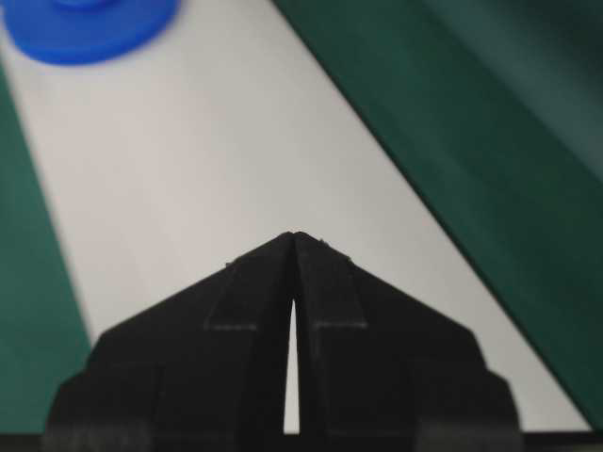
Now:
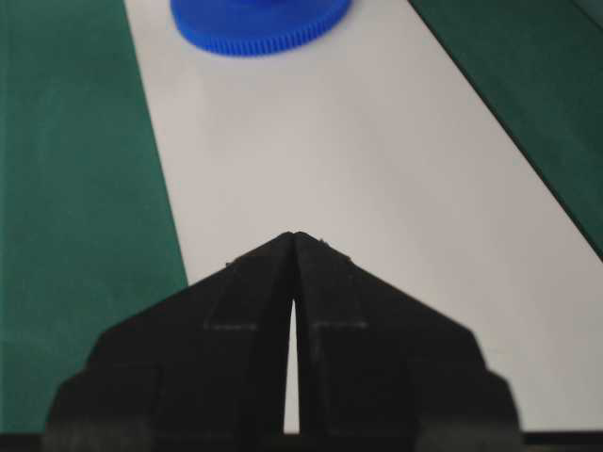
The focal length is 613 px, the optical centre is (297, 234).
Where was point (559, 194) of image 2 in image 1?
[446, 233]
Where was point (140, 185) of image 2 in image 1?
[40, 249]
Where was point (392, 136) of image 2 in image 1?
[290, 183]
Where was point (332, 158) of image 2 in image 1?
[233, 209]
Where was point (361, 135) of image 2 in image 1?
[260, 184]
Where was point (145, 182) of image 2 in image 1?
[45, 245]
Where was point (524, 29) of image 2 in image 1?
[404, 71]
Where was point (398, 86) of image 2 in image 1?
[291, 132]
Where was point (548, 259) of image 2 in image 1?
[441, 297]
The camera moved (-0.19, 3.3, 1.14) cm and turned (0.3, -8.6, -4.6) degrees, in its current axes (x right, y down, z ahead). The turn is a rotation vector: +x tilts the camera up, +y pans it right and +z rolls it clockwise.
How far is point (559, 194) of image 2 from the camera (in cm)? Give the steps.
Match in image 1: (446, 233)
Lens distortion: small
Corrected for the turn = (446, 233) rotated by (-0.3, 8.6, 4.6) degrees = (547, 253)
Shift in y = 253 - 194 = 59 px
Pixels from centre = 253 - 234 = 19 px
Depth = (focal length × move down - pixels from centre × move ahead) / shift = (613 × 3.3 - 19 × 1.14) / 59 = (2022.9 - 21.66) / 59 = 2001.24 / 59 = 33.9 cm
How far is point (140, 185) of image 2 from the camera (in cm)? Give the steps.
Match in image 1: (40, 249)
Lens distortion: small
Corrected for the turn = (40, 249) rotated by (-0.3, 8.6, 4.6) degrees = (142, 235)
Shift in y = 235 - 185 = 50 px
Pixels from centre = 235 - 234 = 1 px
Depth = (focal length × move down - pixels from centre × move ahead) / shift = (613 × 3.3 - 1 × 1.14) / 50 = (2022.9 - 1.14) / 50 = 2021.76 / 50 = 40.4 cm
